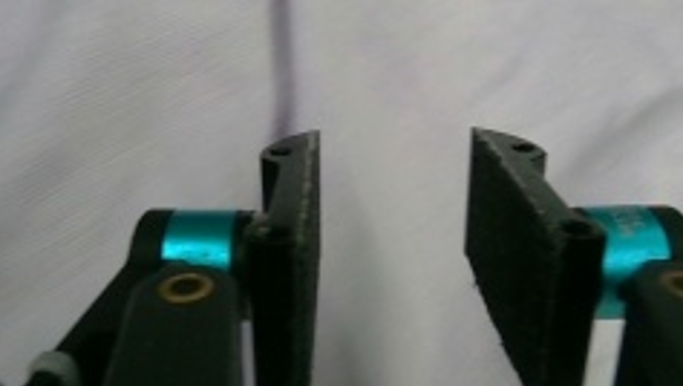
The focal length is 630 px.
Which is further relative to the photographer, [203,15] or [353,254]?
[203,15]

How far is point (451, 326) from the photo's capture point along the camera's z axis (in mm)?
171

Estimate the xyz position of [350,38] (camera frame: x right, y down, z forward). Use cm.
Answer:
(0.3, -5.5, 21.9)

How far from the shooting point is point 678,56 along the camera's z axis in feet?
0.714

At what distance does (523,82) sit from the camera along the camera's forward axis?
0.692 feet

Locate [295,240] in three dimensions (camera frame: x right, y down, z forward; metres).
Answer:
(-0.006, 0.006, 0.076)

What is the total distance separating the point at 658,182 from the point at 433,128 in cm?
7.0

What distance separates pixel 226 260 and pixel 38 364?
0.024m

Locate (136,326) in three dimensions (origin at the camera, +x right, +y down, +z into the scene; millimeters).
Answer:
(-20, 13, 63)

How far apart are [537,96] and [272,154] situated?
13.1cm

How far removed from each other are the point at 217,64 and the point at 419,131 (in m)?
0.073

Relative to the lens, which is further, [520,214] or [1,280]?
[1,280]

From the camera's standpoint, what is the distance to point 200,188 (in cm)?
19.0

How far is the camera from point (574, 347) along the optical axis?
7.9cm

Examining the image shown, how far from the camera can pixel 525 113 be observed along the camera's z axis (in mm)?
205

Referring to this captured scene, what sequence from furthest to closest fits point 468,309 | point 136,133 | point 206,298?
point 136,133, point 468,309, point 206,298

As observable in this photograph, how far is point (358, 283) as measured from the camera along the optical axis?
0.578ft

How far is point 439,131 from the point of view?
201mm

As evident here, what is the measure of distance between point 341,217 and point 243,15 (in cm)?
8.8

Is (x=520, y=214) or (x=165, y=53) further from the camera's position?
(x=165, y=53)

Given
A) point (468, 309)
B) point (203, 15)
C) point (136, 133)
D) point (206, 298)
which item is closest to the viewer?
point (206, 298)

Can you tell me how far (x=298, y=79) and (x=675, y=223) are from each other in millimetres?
148

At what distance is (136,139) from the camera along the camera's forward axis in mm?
198
